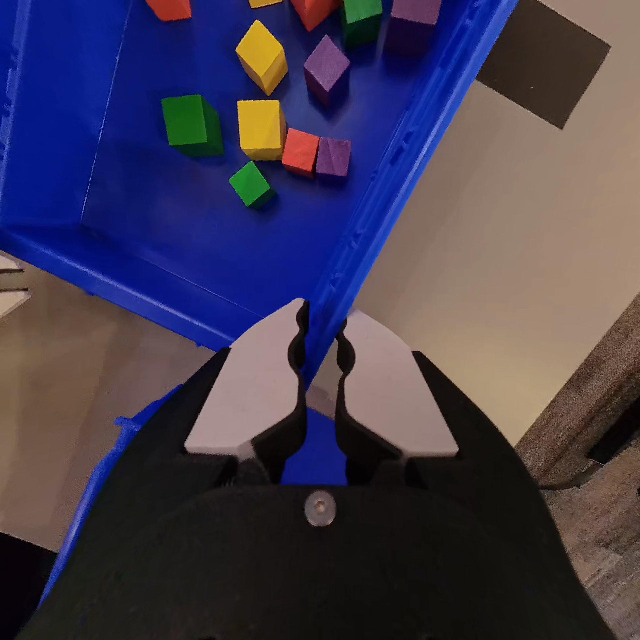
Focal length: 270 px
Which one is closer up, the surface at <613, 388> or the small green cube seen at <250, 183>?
small green cube seen at <250, 183>
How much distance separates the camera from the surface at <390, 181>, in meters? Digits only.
0.121
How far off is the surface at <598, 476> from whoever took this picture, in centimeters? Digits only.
119.4
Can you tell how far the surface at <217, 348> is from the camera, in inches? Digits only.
6.9
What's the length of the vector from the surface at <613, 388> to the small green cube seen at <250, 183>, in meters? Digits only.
1.561
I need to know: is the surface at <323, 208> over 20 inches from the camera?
nope
